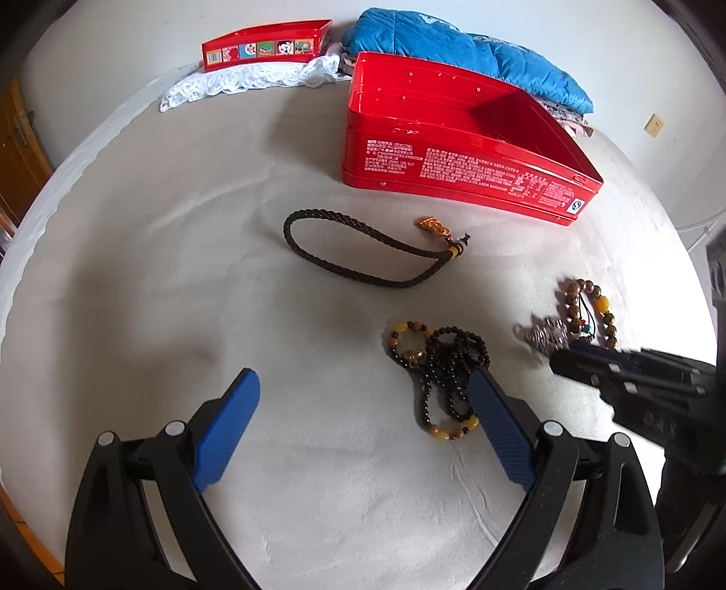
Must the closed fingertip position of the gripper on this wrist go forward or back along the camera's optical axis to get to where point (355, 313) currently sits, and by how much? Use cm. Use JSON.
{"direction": "forward", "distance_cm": 3.3}

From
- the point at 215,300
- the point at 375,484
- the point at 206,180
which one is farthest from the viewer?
the point at 206,180

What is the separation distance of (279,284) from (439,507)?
0.162 metres

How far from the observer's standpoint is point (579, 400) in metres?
0.148

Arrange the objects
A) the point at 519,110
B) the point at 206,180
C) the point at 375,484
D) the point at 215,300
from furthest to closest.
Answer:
the point at 519,110
the point at 206,180
the point at 215,300
the point at 375,484

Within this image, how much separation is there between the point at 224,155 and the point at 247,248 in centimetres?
13.2

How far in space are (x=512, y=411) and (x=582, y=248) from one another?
0.241 meters

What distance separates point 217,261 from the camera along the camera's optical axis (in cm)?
17.1

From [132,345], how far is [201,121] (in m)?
0.298

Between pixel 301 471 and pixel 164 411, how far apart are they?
0.287 ft

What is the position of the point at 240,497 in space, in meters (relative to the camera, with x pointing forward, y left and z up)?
(0.108, 0.066, -0.105)

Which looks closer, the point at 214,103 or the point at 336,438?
the point at 336,438

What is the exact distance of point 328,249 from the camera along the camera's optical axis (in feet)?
0.598

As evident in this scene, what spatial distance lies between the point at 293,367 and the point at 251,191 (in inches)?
5.84

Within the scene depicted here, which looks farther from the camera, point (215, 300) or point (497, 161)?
point (497, 161)

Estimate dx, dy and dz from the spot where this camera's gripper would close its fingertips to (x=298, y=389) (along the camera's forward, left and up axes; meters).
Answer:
(0.010, 0.035, -0.014)

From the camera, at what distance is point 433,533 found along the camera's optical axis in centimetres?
10.8

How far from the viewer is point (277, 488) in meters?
0.114

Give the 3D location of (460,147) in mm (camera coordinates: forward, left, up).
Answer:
(174, -70, 111)

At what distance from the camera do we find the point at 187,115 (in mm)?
276

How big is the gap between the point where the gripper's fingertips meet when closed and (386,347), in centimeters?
2.9

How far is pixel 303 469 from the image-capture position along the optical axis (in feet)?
0.397

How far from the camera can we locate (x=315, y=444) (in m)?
0.128

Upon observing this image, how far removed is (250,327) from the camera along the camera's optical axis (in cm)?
15.3

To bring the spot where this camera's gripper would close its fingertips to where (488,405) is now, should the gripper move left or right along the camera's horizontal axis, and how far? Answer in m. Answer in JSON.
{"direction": "right", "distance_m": 0.047}

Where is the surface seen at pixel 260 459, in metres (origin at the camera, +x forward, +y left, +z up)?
(0.120, 0.054, -0.084)

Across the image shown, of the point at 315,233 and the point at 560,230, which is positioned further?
the point at 560,230
